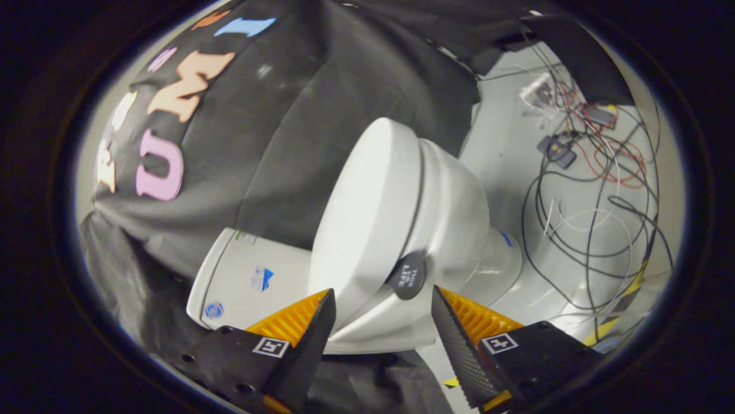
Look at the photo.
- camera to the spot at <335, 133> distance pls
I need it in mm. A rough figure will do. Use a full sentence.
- The distance between the lens and the spot at <335, 133> is 694 millimetres.
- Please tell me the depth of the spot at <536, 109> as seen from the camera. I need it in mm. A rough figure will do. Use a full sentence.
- The camera is separated from the spot at <536, 109> by 424 millimetres.
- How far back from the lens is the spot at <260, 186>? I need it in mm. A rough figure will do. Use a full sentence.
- Along the camera's viewing axis, the spot at <260, 186> is 673 millimetres out.
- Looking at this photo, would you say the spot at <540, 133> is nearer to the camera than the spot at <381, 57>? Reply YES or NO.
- YES
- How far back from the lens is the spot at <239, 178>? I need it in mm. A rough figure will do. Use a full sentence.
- Seen from the camera, the spot at <239, 178> lies at a depth of 643 millimetres.
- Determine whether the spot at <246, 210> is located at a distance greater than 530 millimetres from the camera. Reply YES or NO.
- YES
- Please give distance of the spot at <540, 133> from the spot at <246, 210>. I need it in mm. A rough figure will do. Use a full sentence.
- A straight line from the spot at <540, 133> to the spot at <246, 210> would be 1036 millimetres long.
